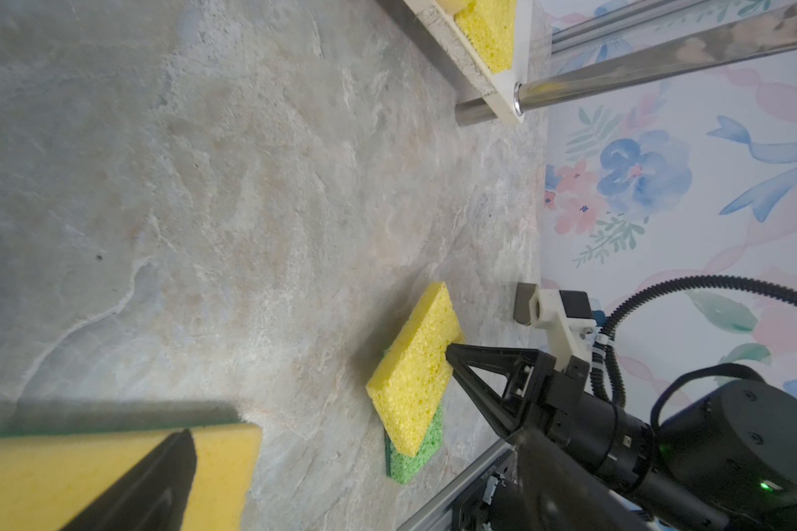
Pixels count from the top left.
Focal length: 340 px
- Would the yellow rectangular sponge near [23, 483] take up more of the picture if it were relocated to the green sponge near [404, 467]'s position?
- no
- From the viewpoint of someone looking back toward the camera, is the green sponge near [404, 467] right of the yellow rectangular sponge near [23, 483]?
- no
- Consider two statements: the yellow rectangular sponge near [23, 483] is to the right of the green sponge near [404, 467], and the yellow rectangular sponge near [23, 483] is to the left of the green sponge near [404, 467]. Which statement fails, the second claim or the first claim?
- the first claim
